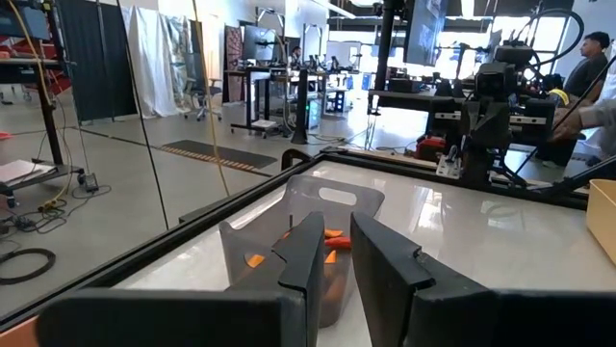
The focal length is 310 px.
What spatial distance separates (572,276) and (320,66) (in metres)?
4.42

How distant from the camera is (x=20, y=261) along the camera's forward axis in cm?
166.9

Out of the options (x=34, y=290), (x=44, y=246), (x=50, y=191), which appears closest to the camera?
(x=34, y=290)

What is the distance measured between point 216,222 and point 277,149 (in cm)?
342.4

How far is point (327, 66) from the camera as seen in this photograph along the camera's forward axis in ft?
14.71

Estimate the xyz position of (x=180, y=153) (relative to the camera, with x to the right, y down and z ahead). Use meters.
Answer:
(-1.509, -0.265, 3.606)

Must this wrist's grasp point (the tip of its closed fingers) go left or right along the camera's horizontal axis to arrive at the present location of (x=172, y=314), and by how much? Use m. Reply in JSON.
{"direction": "left", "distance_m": 0.026}

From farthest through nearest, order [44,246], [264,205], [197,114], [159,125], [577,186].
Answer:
[197,114] → [159,125] → [44,246] → [577,186] → [264,205]

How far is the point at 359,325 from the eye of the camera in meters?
0.30

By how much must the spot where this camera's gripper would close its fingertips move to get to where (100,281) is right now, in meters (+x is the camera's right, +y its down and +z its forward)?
(-0.236, 0.094, 0.222)

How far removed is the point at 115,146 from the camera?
3690mm

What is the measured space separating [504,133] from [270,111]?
4448 millimetres

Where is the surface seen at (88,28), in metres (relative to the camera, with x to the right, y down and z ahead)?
(-2.944, -1.958, 4.079)

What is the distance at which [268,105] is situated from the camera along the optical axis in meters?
4.63

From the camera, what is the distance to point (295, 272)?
0.07 metres

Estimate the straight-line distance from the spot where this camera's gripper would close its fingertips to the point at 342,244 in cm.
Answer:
32.1

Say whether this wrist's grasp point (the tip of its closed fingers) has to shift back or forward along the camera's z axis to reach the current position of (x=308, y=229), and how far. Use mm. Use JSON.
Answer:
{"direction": "back", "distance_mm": 20}

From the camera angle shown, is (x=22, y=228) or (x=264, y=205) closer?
(x=264, y=205)

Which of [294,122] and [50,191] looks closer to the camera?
[50,191]

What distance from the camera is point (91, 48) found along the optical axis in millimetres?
4176

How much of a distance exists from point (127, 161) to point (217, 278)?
3429mm

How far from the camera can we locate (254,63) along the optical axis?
4506 millimetres

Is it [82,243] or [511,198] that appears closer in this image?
[511,198]

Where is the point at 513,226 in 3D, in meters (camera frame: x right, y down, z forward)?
(0.339, 0.084, 0.516)

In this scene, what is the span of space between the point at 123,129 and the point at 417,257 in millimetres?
5166

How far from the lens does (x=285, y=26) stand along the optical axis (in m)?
4.55

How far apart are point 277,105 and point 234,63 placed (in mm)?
902
